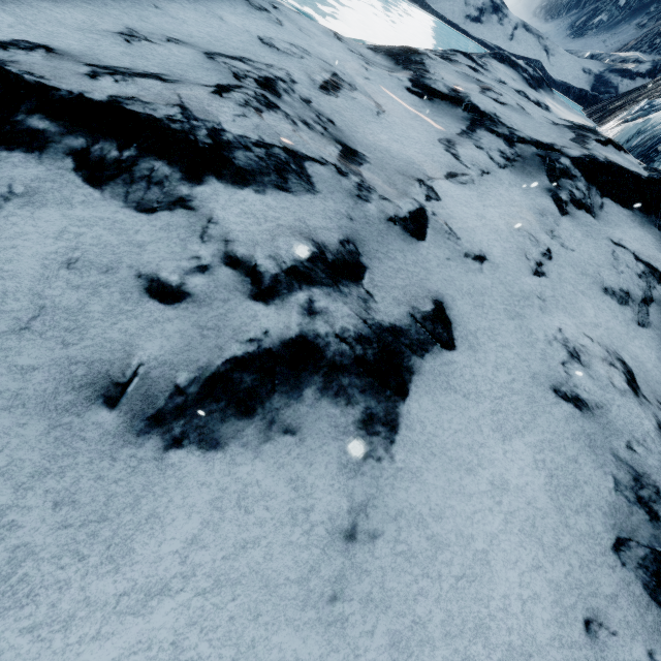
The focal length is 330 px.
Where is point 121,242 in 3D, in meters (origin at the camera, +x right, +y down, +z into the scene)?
(-1.37, -0.58, 2.16)

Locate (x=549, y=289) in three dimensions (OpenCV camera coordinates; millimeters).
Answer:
(2962, -551, 4461)

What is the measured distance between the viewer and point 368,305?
2.83 meters

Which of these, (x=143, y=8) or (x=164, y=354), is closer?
(x=164, y=354)

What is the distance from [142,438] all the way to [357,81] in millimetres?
7747

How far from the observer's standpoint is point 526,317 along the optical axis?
3.88 metres

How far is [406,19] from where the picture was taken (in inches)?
763

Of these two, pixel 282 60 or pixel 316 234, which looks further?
pixel 282 60

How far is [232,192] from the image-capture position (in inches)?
108

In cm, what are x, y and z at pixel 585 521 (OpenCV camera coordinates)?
(197, 147, 255)

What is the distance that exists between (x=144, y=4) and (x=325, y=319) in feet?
19.4

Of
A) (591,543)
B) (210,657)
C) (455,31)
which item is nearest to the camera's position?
(210,657)

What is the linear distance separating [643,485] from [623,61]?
4914cm

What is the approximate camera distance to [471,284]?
150 inches

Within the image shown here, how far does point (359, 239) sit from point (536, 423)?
2.37m

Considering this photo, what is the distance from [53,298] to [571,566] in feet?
12.3

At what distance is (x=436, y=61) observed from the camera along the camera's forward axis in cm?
941

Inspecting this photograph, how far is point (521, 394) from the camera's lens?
316 centimetres

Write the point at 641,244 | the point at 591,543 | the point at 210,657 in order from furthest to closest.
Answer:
the point at 641,244, the point at 591,543, the point at 210,657

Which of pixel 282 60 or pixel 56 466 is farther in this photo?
pixel 282 60

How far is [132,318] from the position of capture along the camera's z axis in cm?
196

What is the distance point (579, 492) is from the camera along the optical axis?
8.86 feet

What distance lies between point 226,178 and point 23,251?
1489 millimetres
